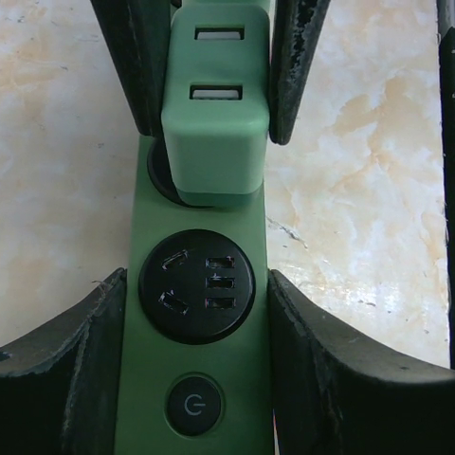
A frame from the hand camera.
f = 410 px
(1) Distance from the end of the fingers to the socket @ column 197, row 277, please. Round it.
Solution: Roughly 2 cm.
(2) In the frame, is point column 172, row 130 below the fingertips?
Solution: No.
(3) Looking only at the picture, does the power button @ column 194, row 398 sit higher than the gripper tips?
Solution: No.
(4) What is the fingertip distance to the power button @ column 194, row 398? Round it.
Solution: Roughly 5 cm.
